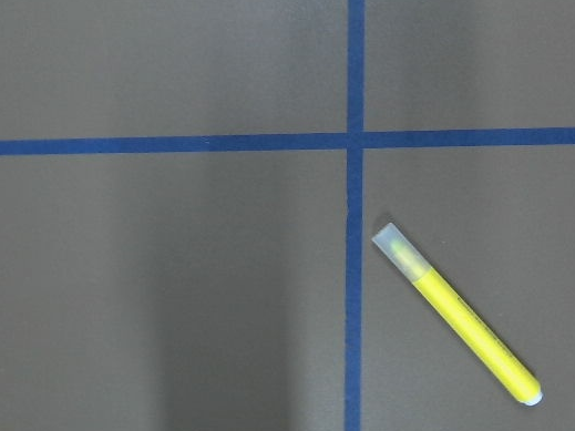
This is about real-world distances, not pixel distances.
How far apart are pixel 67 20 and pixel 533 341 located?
0.355 meters

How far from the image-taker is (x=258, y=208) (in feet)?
1.053

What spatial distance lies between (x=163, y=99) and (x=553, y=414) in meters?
0.308

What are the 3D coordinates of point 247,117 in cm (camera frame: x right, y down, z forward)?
(-2.5, -6.1, 32.1)

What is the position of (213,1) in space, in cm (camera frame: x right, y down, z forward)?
(-4.7, -13.4, 32.2)

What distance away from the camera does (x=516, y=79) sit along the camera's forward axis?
0.306 meters

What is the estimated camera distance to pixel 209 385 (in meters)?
0.325

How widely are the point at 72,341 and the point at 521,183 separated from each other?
0.300 meters

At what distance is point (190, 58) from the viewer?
1.063 ft

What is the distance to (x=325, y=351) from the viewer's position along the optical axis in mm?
318

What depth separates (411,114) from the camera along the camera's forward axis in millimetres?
311

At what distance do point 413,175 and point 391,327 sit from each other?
0.094 meters

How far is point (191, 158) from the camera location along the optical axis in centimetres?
32.5

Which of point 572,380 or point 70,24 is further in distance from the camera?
point 70,24

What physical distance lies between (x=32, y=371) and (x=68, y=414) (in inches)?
1.47

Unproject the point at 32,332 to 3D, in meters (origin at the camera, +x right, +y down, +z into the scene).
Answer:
(-0.169, 0.078, 0.336)

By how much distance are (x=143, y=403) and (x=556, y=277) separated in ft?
0.881

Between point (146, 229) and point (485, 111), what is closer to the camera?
point (485, 111)

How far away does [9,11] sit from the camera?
33.5 centimetres

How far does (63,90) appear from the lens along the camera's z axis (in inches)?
13.06

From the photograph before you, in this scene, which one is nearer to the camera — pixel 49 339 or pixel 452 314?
pixel 452 314
